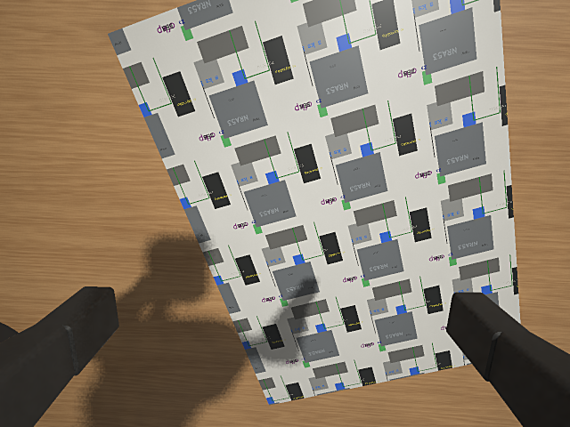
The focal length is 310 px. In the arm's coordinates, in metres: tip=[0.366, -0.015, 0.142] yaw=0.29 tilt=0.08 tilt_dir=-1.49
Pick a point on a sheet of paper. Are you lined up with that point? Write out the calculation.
Sheet of paper: at (336, 174)
Where the gripper would land: (288, 195)
Error right in the image ≈ 0.031 m
Error up in the image ≈ 0.015 m
Image right, in the arm's axes = (cos(yaw), sin(yaw)) = (cos(0.29), sin(0.29)) = (0.958, 0.286)
Image up, in the arm's axes = (-sin(yaw), cos(yaw)) = (-0.286, 0.958)
Move = error right × image right + error up × image up = 0.031 × (0.958, 0.286) + 0.015 × (-0.286, 0.958) = (0.025, 0.023) m
Goal = tip + move = (0.366, -0.015) + (0.025, 0.023) = (0.391, 0.008) m
Distance to move = √(0.025² + 0.023²) = 0.034 m
Lined up (within 0.02 m)? 0.034 ≥ 0.02, so no
